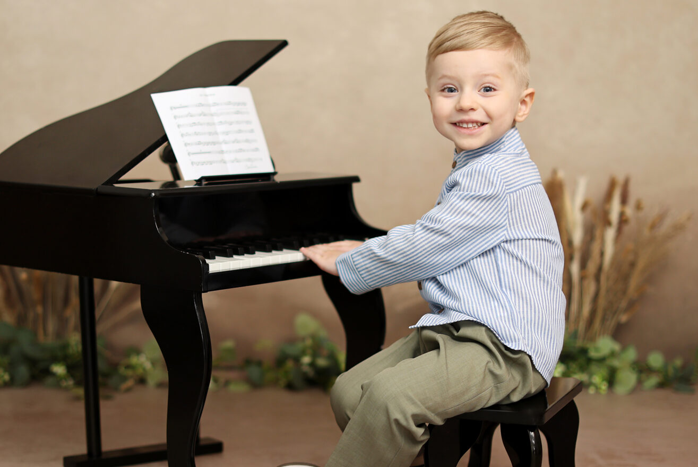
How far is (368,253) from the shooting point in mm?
2599

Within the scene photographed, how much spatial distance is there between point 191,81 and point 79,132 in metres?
0.38

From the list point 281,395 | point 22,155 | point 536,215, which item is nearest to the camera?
point 536,215

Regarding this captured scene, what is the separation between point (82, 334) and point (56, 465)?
18.7 inches

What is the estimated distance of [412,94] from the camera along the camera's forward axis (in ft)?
15.5

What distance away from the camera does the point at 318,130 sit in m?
4.72

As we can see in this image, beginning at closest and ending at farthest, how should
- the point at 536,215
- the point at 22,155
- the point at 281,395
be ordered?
1. the point at 536,215
2. the point at 22,155
3. the point at 281,395

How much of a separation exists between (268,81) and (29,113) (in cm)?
115

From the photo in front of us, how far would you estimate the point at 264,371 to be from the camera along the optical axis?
4.53 m

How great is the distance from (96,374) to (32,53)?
6.78 ft

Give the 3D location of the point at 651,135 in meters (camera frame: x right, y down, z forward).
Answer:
(1.43, -0.46, 4.76)

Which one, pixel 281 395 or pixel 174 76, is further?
pixel 281 395

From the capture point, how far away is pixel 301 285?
478 centimetres

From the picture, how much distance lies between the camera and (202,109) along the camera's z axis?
2.87 meters

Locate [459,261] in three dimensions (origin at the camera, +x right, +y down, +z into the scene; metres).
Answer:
(0.28, 0.07, 2.50)

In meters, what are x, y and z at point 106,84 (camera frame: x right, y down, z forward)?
(-1.15, -0.71, 4.66)

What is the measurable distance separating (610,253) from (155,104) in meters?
2.46

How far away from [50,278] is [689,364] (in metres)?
3.01

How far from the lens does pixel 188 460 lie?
8.64 feet

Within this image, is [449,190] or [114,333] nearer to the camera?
[449,190]

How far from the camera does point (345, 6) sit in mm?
4688

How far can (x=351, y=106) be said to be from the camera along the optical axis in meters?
4.72

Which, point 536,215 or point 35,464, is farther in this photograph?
point 35,464
